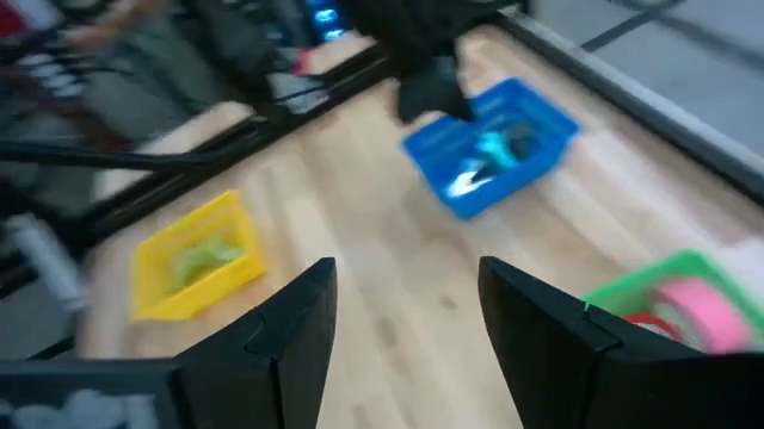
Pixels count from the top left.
Q1. How far left or right, up or down, and forward or back must the fingertips move to reach the tape roll at column 700, row 312?
A1. Right 20.6 cm; down 9.9 cm; forward 12.5 cm

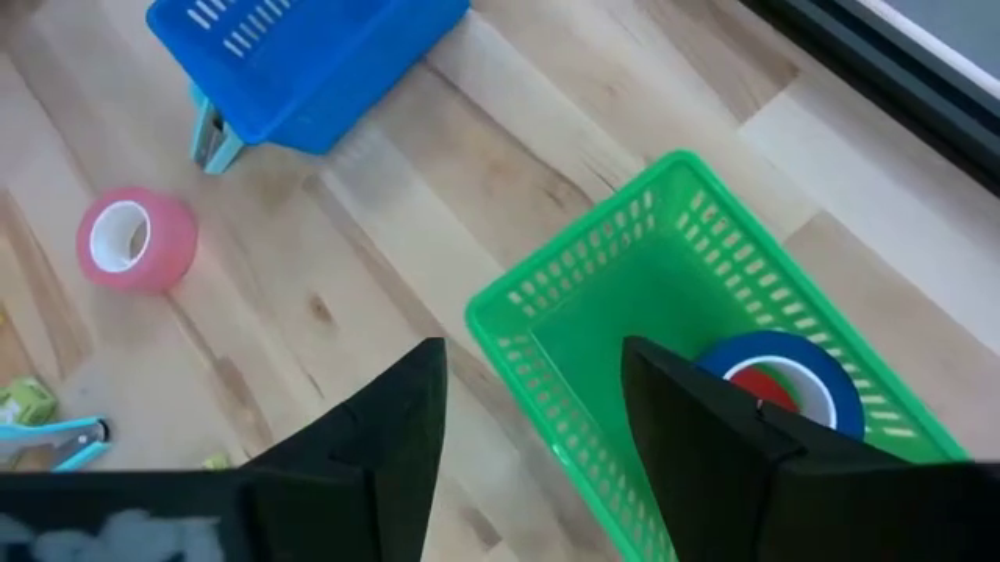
Q2. How far left or right, up or down, and forward or back must the fingertips move to reach the blue tape roll at column 777, row 375?
A2. Right 9.6 cm; down 4.7 cm; forward 7.3 cm

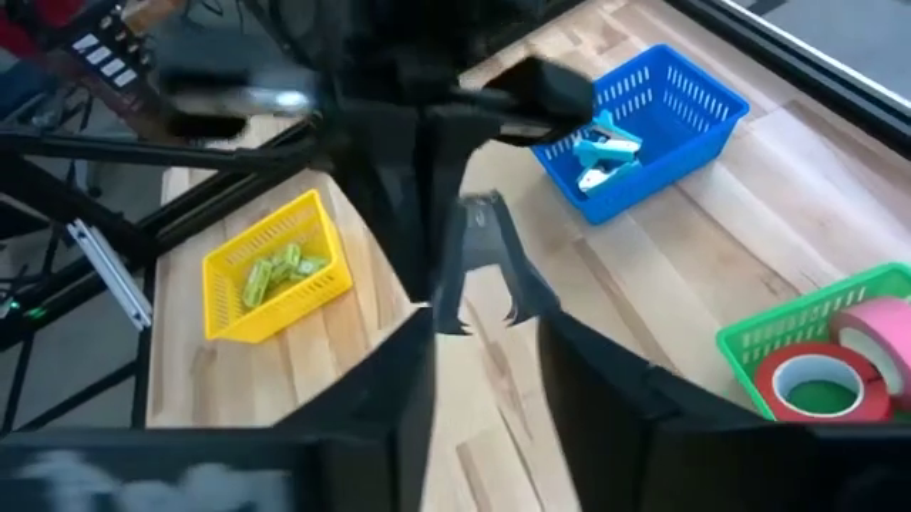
Q3. How far left or right, up or down, and forward or back must the fingertips move to reach the green bin at column 814, row 346?
A3. Right 21.1 cm; down 9.6 cm; forward 14.8 cm

